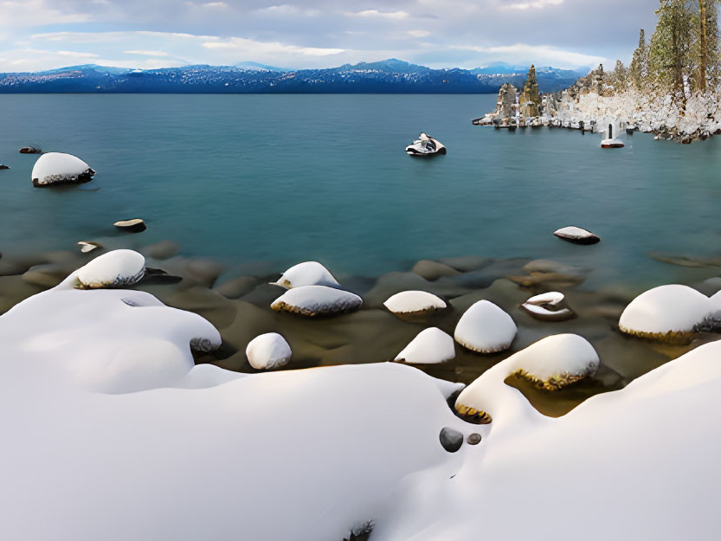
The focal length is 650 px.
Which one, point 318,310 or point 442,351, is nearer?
point 442,351

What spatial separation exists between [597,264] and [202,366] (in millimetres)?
14996

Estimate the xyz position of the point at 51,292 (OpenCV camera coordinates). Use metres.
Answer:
(-6.28, 0.43, 12.34)

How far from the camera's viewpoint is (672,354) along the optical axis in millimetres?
13638

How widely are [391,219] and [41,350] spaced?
2055cm

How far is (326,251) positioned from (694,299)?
1128 centimetres

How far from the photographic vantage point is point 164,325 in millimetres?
11665

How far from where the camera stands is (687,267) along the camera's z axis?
21.3 meters

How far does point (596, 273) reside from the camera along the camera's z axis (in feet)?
66.8

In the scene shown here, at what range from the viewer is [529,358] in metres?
12.1

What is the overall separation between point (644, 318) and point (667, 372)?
3724 mm

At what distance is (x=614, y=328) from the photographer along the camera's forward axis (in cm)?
1529

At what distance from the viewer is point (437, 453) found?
27.6ft

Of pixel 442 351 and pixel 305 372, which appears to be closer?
pixel 305 372

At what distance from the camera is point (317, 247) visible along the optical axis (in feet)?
75.7

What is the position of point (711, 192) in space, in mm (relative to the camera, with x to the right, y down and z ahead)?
(16309, -3993, 34518)

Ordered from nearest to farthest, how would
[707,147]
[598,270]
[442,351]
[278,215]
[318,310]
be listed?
1. [442,351]
2. [318,310]
3. [598,270]
4. [278,215]
5. [707,147]

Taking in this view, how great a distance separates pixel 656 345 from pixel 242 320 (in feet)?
27.7

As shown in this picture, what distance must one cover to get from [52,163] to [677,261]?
94.4ft

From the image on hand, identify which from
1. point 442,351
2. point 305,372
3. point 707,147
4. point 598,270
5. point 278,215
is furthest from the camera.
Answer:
point 707,147

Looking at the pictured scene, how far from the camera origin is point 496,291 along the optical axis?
1828 centimetres

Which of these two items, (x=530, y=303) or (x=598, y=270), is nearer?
(x=530, y=303)

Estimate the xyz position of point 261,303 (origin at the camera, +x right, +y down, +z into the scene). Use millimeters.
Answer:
(-2608, 771, 16254)
